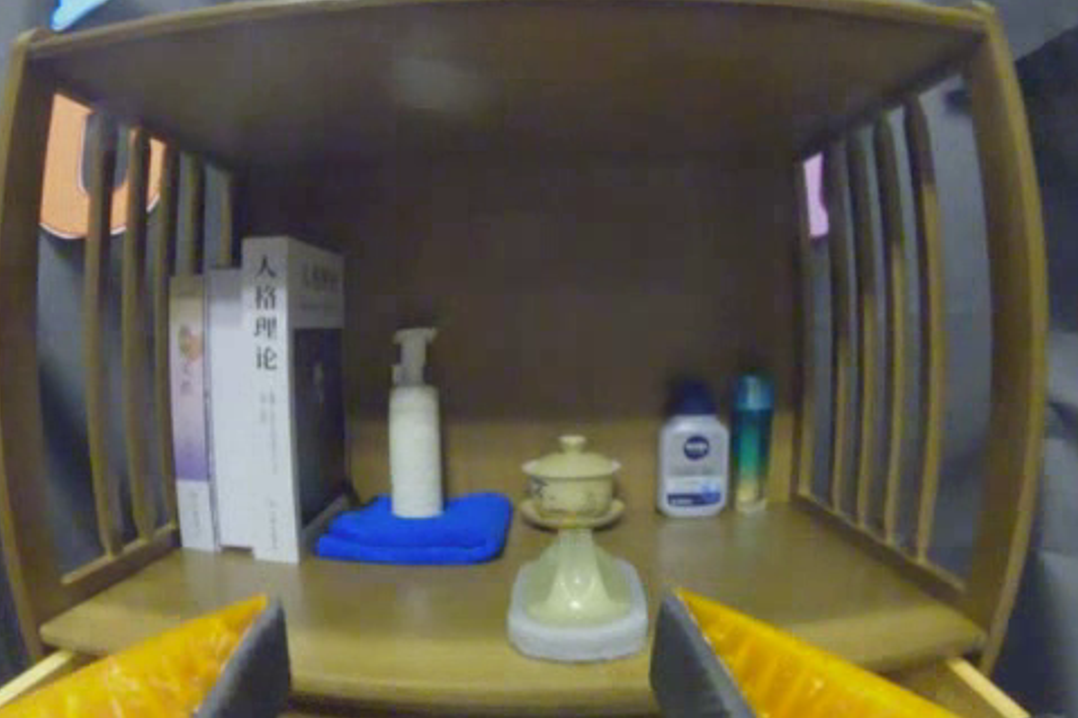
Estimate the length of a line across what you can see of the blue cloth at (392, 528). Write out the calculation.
True size: about 14.2 cm
Opposite edges: (325, 528), (507, 528)
Apparent size = 507 - 325 = 182 px
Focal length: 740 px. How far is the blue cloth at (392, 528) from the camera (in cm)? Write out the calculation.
Distance = focal length * true size / apparent size = 740 * 14.2 / 182 = 57.7 cm
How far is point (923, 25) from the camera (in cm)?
31.7
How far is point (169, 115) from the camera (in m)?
0.50
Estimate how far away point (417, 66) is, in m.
0.43
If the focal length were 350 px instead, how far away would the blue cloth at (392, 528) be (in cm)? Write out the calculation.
Distance = focal length * true size / apparent size = 350 * 14.2 / 182 = 27.3 cm
